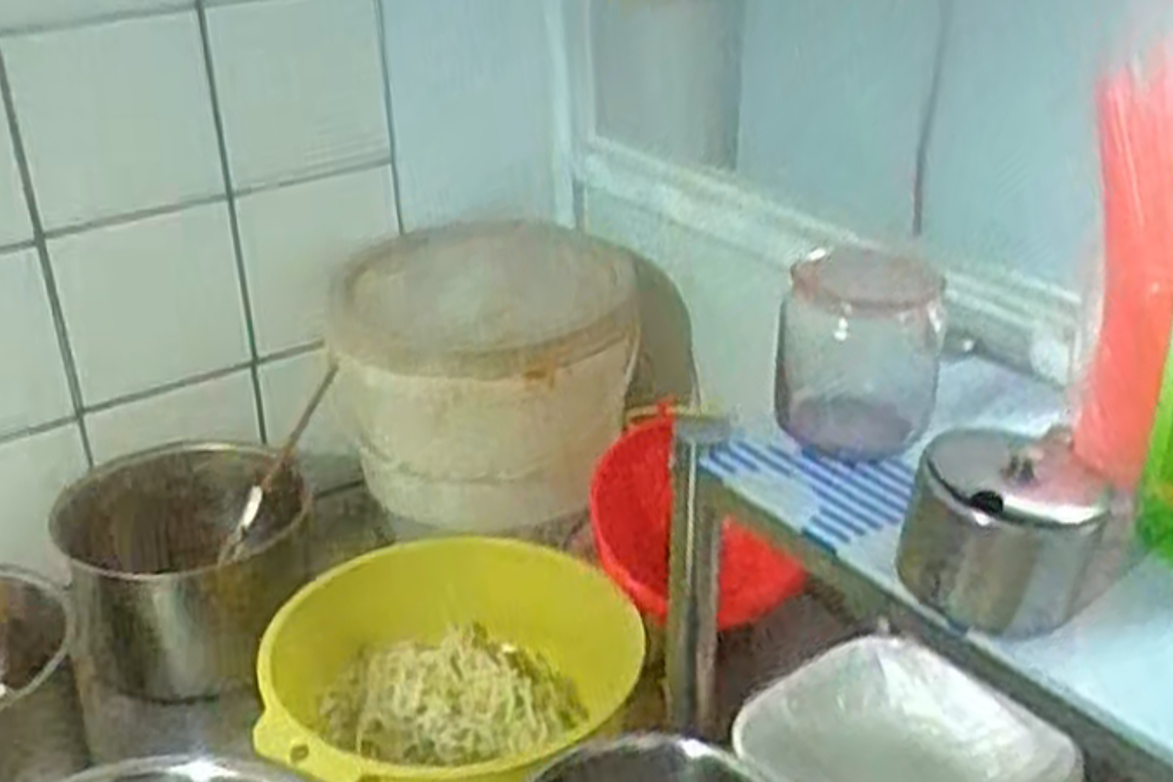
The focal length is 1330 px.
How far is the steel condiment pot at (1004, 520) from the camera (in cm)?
62.2
